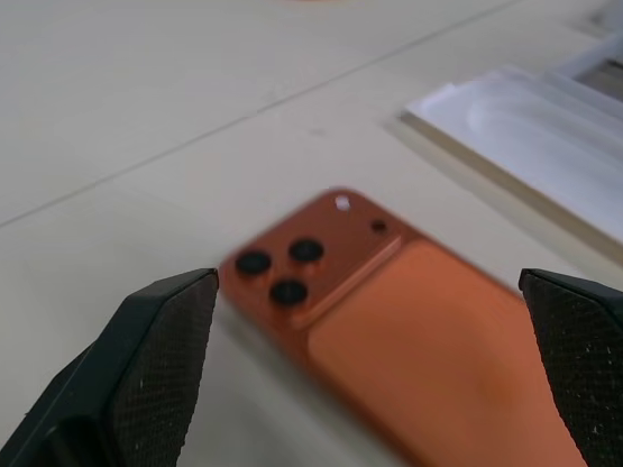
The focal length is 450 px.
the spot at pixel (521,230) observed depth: 19.4 centimetres
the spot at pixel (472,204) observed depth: 20.6 centimetres
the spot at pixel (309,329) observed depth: 14.9 centimetres
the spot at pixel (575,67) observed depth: 29.0 centimetres
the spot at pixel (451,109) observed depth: 26.0 centimetres
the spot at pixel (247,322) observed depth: 16.4 centimetres
